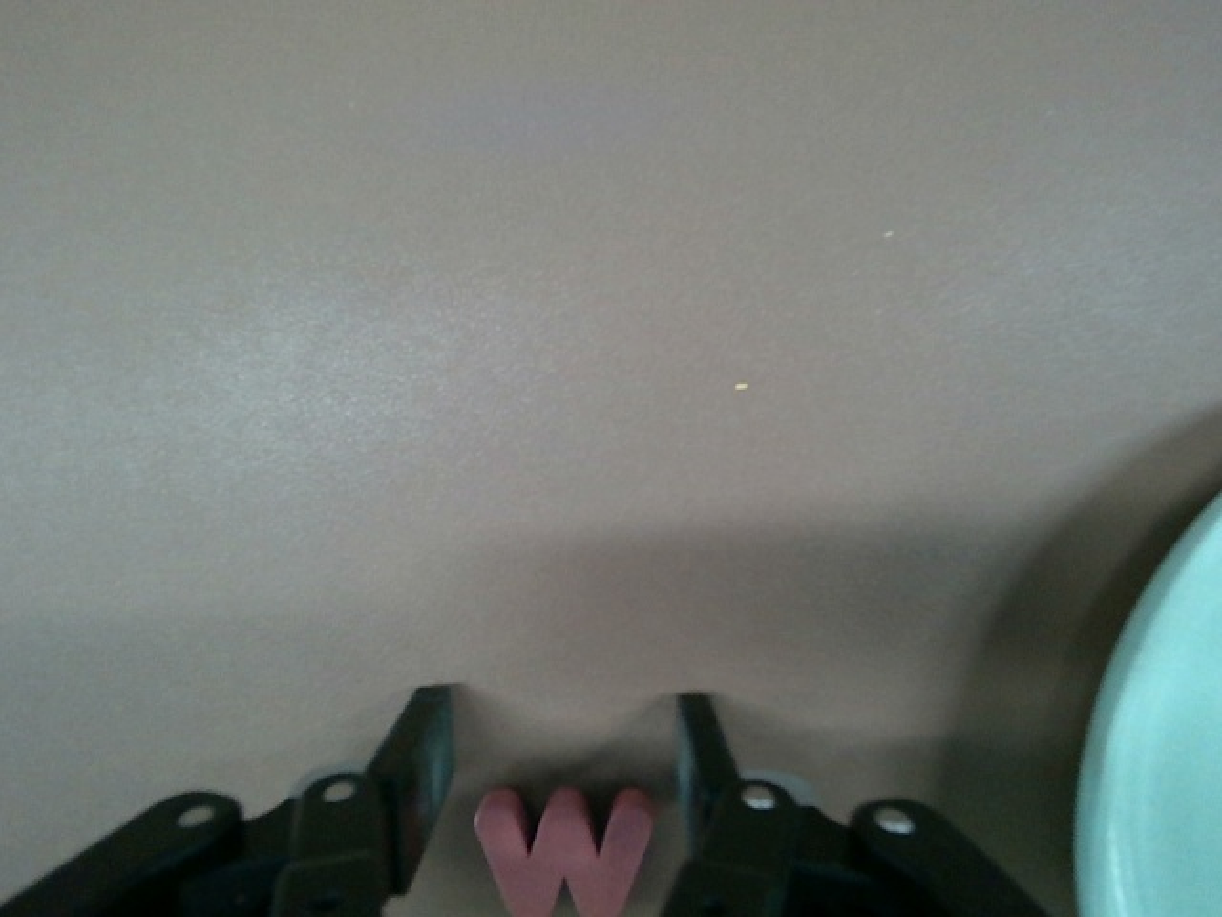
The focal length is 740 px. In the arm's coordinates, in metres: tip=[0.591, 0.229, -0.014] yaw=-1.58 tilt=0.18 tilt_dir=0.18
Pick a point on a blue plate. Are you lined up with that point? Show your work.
Blue plate: pixel (1148, 841)
Spot straight below the gripper: (567, 730)
Gap right in the image ≈ 0.115 m
Gap up in the image ≈ -0.017 m
Image right, in the arm's axes = (cos(yaw), sin(yaw)) = (cos(-1.58), sin(-1.58)) = (-0.009, -1.000)
Image up, in the arm's axes = (-sin(yaw), cos(yaw)) = (1.000, -0.009)
Move = gap right * image right + gap up * image up = 0.115 * (-0.009, -1.000) + (-0.017) * (1.000, -0.009) = (-0.018, -0.115) m
New position = tip + move = (0.591, 0.229) + (-0.018, -0.115) = (0.573, 0.114) m
Length of the move = sqrt((-0.018)^2 + (-0.115)^2) = 0.116 m
Lined up (within 0.02 m)? 0.116 >= 0.02, so no
